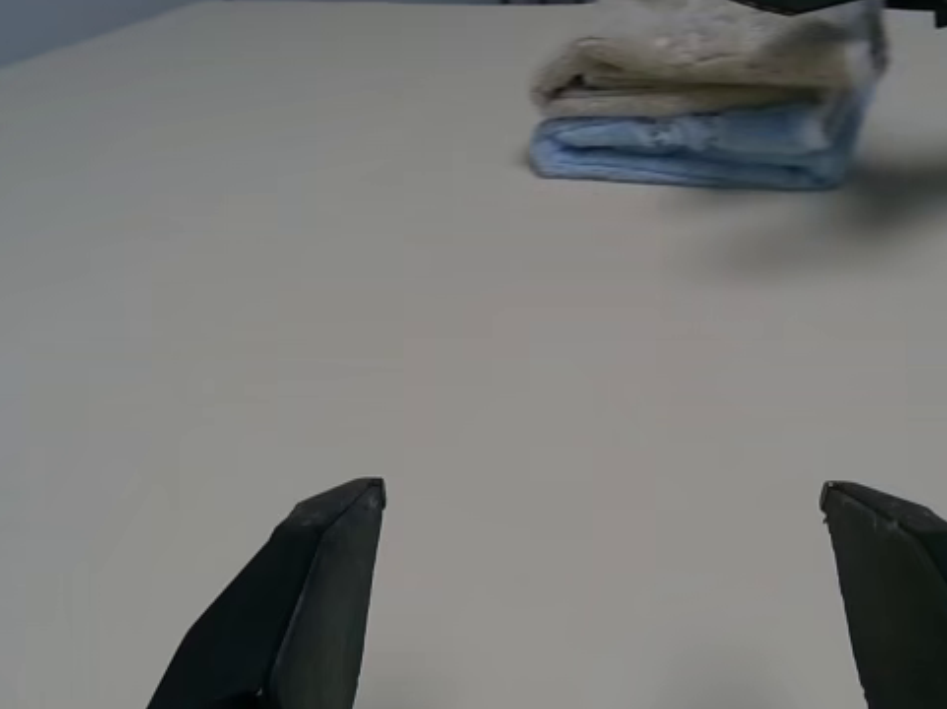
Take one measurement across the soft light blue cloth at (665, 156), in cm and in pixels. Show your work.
True size ≈ 17.6 cm
Opposite edges: (537, 168), (855, 139)
Size in the image = √((855 - 537)² + (168 - 139)²) = 319 px
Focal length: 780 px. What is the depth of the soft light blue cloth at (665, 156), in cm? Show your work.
Depth = focal length × true size / size in the image = 780 × 17.6 / 319 = 43.0 cm
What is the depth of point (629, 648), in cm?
20.6
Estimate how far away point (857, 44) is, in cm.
36.0
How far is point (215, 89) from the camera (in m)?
0.73
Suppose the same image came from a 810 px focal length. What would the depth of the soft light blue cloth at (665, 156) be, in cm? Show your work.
Depth = focal length × true size / size in the image = 810 × 17.6 / 319 = 44.7 cm
